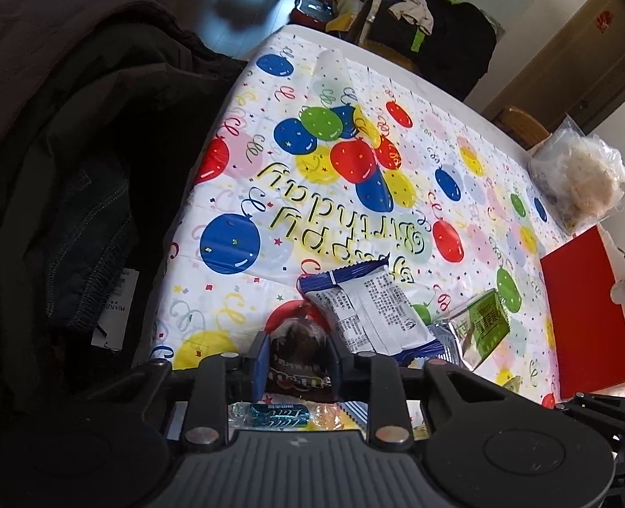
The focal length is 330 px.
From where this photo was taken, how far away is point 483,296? 258 mm
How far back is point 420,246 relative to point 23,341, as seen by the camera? 145 mm
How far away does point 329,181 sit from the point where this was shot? 267 mm
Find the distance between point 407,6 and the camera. 1367 mm
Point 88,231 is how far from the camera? 300 mm
